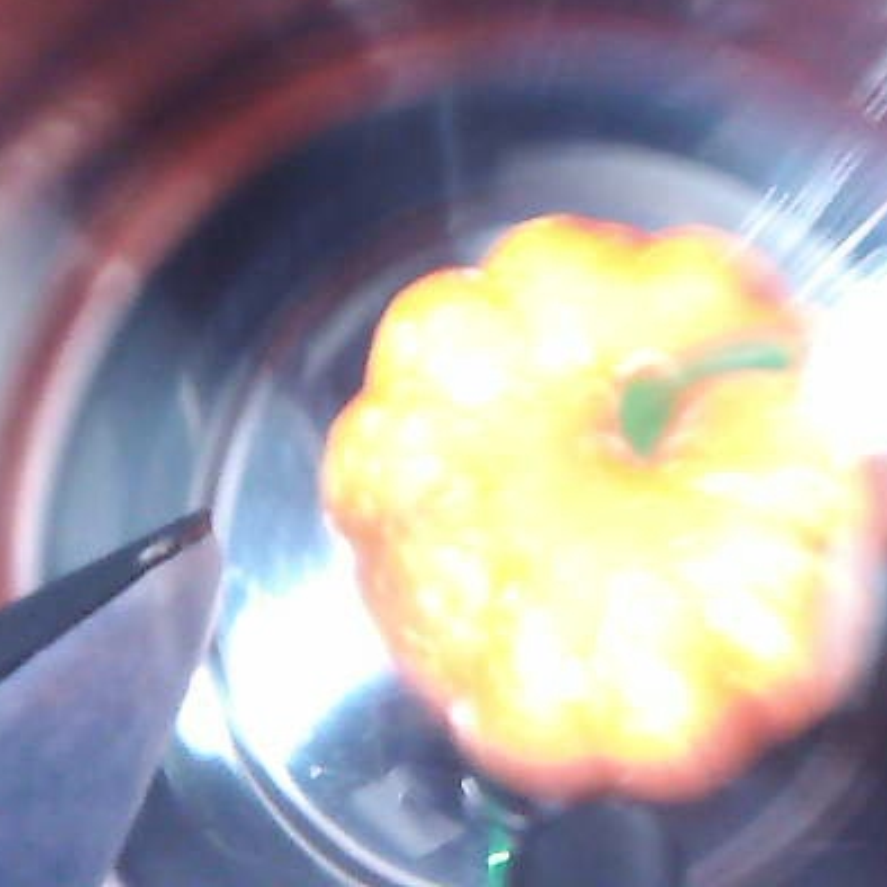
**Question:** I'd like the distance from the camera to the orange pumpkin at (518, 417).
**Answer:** 132 millimeters or so.

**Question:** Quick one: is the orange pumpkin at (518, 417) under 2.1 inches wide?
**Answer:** No

